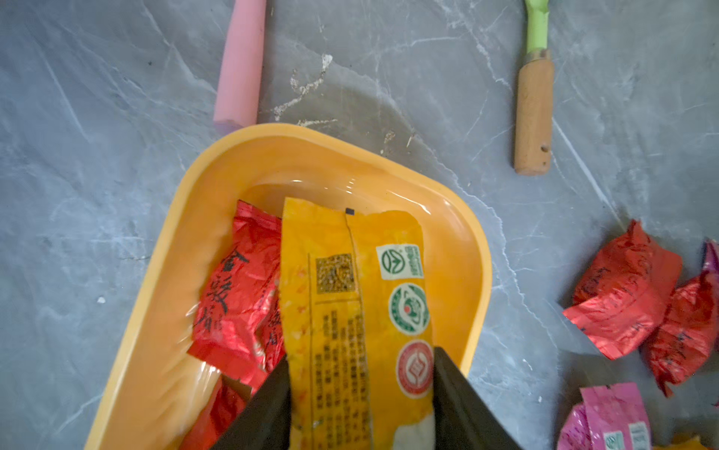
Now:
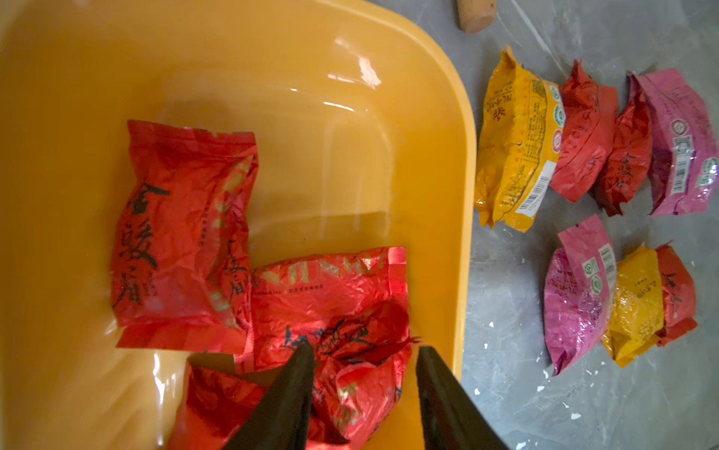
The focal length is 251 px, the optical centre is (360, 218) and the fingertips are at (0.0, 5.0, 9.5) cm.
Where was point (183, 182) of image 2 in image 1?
[259, 255]
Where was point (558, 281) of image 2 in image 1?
[575, 440]
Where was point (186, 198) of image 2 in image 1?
[257, 268]
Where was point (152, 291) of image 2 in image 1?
[219, 327]
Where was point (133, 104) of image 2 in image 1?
[245, 190]
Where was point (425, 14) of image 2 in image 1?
[484, 152]
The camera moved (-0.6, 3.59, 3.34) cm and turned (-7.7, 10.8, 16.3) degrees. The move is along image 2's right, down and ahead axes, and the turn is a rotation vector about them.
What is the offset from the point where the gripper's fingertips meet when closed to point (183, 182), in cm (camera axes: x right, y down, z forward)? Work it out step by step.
Same point in image 1: (259, 255)
Lens distortion: small
Corrected for the turn = (259, 255) rotated by (7.7, -10.8, -16.3) degrees = (213, 259)
Shift in y = 259 - 182 = 77 px
Pixels from centre = 259 - 218 = 41 px
Depth = (focal length · move down - pixels from centre · move ahead) / shift = (251 · 3.59 - 41 · 3.34) / 77 = (901.09 - 136.94) / 77 = 764.15 / 77 = 9.9 cm
Right of the camera = (x - centre x) · depth / focal length = (183 - 360) · 9.9 / 251 = -7.0 cm
Down from the camera = (y - centre y) · depth / focal length = (182 - 218) · 9.9 / 251 = -1.4 cm
From the fingertips = (right, down, depth) - fingertips = (-7.0, -1.4, 9.9) - (0.0, 5.0, 9.5) = (-7.0, -6.4, 0.4) cm
Between the fingers? no
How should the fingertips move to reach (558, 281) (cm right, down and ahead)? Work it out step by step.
Same point in image 1: (575, 440)
Lens distortion: small, but non-square pixels can throw off triangulation
Depth by eye ≈ 21.1 cm
Right of the camera ≈ 16.7 cm
Down from the camera ≈ 4.9 cm
From the fingertips = (right, down, depth) - fingertips = (16.7, 4.9, 21.1) - (0.0, 5.0, 9.5) = (16.7, -0.1, 11.6) cm
Between the fingers? no
